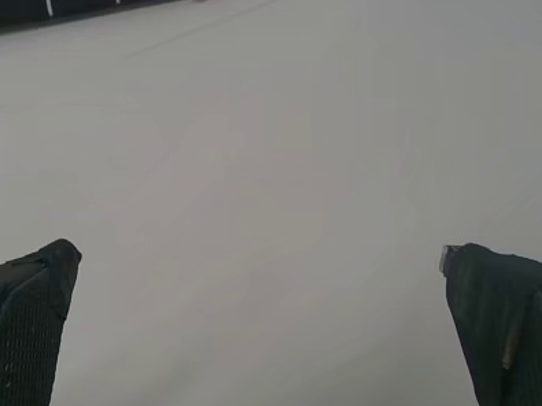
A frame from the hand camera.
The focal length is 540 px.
Taking depth into account, pixel [505, 344] and pixel [247, 7] are 28.4cm apart.
In camera coordinates, pixel [505, 344] has a depth of 8.1cm.
Pixel [166, 25] lies at a distance from pixel [36, 377] of about 27.3cm.
The distance from pixel [225, 4] to pixel [294, 17] is 4.3cm.
The depth of pixel [247, 7] is 32.6cm.
Pixel [36, 377] has a depth from the camera of 7.5cm.
The depth of pixel [166, 25] is 31.4cm.
